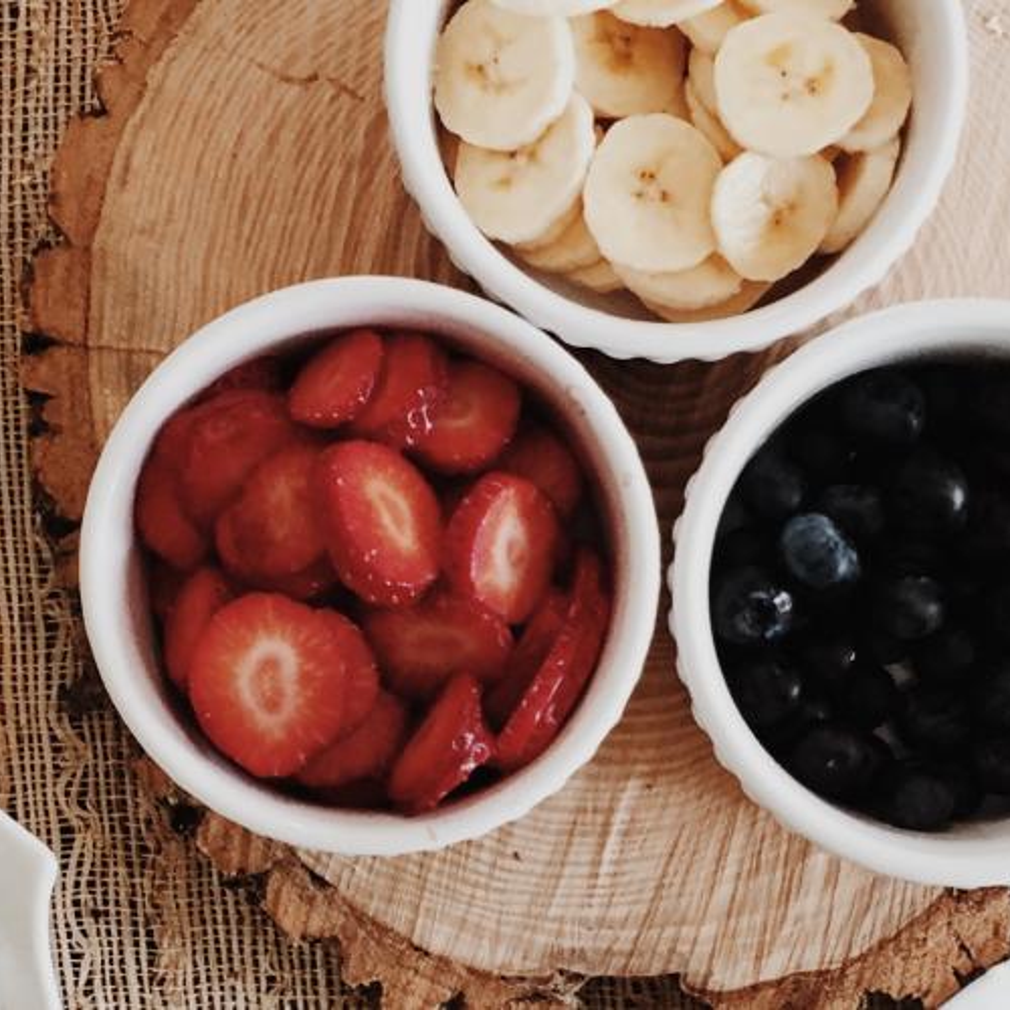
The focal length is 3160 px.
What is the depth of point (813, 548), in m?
0.503
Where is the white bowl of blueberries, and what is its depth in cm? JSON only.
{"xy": [966, 592], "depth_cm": 52.4}
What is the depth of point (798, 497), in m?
0.512
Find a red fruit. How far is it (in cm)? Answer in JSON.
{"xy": [558, 671], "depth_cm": 49.3}
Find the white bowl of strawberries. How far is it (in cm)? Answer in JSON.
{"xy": [370, 568], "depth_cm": 48.9}
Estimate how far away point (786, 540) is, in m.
0.506
